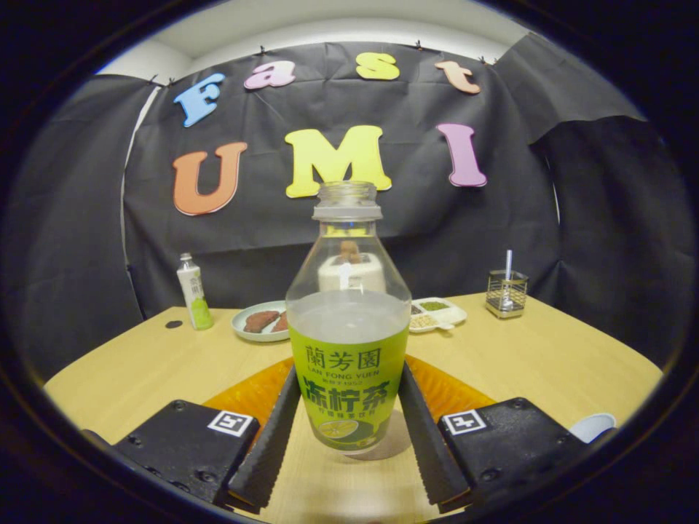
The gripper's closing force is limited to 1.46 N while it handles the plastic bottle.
**Question:** Please identify which of the spot near <454, 393> and the spot at <356, 122> is nearest the camera. Use a full sentence.
**Answer:** The nearer to the camera, of the spot near <454, 393> and the spot at <356, 122>, is the spot near <454, 393>.

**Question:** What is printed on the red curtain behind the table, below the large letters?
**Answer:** The curtain is black, not red.

**Question:** Is the separation between the plate near <266, 337> and the camera under 30 cm?
**Answer:** nope

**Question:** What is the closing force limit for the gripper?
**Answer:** 1.46 N

**Question:** What's nearer the camera in this picture, the divided tray near <438, 314> or the spot near <347, 342>? Use a full sentence.
**Answer:** When the divided tray near <438, 314> and the spot near <347, 342> are compared by distance to the camera, the closer is the spot near <347, 342>.

**Question:** What's the camera's distance to the table near <534, 364>? Use a full sentence.
**Answer:** The camera is separated from the table near <534, 364> by 22.4 cm.

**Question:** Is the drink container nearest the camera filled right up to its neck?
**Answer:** No, it is only partly full.

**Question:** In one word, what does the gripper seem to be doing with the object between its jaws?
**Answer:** Grasping

